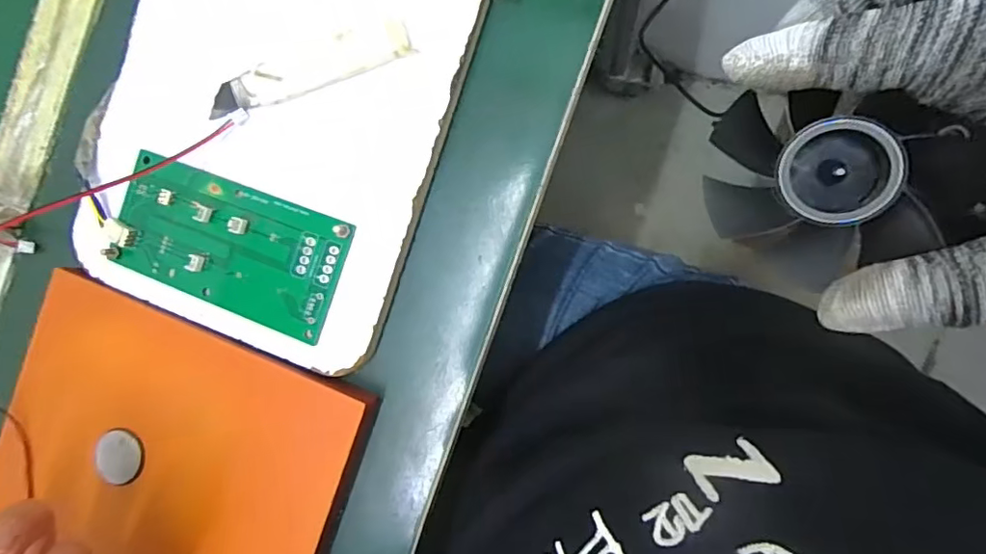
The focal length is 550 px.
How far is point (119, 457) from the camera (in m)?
0.29
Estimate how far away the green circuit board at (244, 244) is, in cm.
29.3
